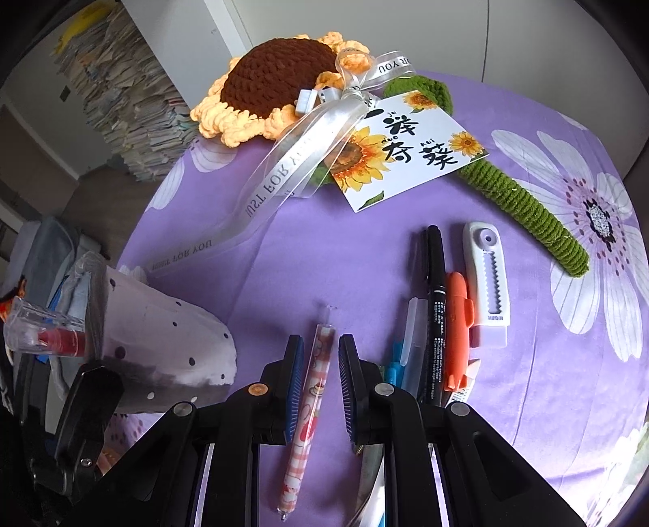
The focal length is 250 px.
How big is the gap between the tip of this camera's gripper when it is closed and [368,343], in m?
0.025

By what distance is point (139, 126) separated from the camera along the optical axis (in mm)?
741

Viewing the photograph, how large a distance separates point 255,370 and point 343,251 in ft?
0.302

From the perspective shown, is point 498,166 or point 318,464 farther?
point 498,166

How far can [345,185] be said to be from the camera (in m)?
0.145

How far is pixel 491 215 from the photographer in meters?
0.144

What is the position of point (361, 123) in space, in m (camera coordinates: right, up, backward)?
(0.029, 0.113, -0.157)

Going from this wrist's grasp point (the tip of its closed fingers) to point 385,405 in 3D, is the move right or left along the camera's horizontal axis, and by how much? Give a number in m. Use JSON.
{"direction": "right", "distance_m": 0.019}

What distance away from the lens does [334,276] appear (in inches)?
6.00

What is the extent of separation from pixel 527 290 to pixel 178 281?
255 millimetres

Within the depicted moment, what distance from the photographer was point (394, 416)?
6.5 cm

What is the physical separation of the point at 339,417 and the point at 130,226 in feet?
4.812

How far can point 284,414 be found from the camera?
0.070 meters

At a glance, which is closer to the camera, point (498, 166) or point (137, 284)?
point (137, 284)

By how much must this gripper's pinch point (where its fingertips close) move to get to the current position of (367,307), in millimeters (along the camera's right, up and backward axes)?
(25, 19, -12)

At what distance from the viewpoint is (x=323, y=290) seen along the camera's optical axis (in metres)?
0.151

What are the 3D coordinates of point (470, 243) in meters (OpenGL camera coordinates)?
(0.087, 0.020, -0.127)

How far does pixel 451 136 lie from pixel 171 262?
243mm

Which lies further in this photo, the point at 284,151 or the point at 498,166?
the point at 498,166

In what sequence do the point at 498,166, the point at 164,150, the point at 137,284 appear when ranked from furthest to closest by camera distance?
1. the point at 164,150
2. the point at 498,166
3. the point at 137,284

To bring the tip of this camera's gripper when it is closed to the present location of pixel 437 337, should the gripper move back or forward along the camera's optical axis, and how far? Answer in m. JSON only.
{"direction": "back", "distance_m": 0.019}

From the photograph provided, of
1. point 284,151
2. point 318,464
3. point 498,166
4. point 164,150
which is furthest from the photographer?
point 164,150

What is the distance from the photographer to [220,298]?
6.45 inches

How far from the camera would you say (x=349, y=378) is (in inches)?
3.38

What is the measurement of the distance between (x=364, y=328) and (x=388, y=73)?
0.212 metres

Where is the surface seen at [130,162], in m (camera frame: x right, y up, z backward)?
(-1.120, 0.668, -1.021)

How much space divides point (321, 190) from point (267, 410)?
153mm
